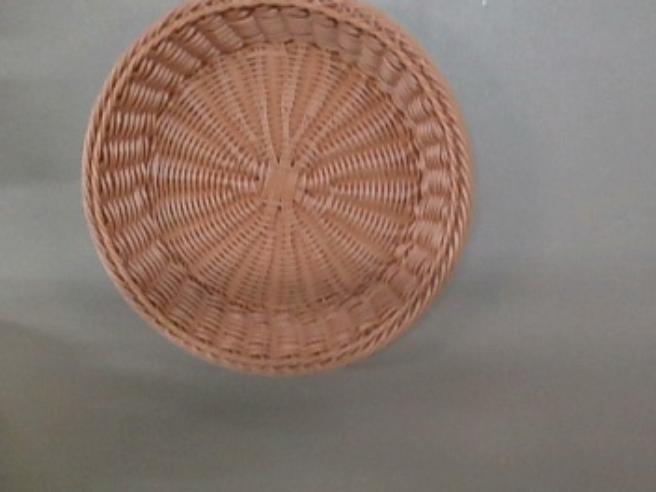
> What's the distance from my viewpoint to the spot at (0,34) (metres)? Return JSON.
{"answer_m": 0.591}
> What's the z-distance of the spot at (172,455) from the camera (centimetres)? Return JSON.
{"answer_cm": 65.2}
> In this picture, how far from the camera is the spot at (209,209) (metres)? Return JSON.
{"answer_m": 0.598}
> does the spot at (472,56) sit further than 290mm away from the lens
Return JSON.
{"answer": true}
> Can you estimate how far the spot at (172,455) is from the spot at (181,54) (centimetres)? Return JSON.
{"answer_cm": 34.7}
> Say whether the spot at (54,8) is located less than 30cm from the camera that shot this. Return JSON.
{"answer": false}
